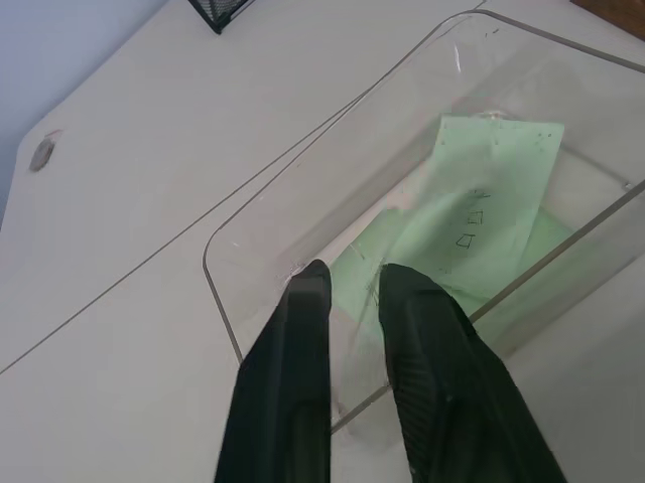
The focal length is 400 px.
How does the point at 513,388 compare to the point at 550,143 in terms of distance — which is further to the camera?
the point at 550,143

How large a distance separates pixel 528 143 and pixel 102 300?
305mm

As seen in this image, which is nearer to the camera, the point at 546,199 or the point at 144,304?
the point at 546,199

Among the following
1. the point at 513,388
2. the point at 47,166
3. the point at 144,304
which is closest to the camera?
the point at 513,388

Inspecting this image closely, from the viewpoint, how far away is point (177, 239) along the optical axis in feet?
0.939

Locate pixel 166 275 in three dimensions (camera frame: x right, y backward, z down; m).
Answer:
(-0.108, -0.275, 0.022)

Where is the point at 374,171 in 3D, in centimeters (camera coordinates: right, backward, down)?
(2.9, -21.7, -4.0)

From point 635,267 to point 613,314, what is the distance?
0.018m

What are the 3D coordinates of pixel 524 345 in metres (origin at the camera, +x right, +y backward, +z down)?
(0.071, -0.138, 0.036)

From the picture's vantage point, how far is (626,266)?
0.437 ft

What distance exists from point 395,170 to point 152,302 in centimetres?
18.3

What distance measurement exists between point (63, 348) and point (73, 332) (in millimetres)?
13

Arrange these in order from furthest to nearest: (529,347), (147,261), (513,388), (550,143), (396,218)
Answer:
(147,261)
(396,218)
(550,143)
(529,347)
(513,388)

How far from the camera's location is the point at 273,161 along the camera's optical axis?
266 mm

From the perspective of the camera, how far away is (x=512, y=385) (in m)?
0.064

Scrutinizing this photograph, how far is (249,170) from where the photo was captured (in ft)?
0.909

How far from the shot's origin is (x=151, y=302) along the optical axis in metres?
0.270

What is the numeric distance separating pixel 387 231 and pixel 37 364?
304mm

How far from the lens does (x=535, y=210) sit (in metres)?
0.152

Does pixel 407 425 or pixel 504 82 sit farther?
pixel 504 82

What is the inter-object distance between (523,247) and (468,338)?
0.095 m

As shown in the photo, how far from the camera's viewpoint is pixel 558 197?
0.154 meters

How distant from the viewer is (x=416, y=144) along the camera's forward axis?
20.8cm
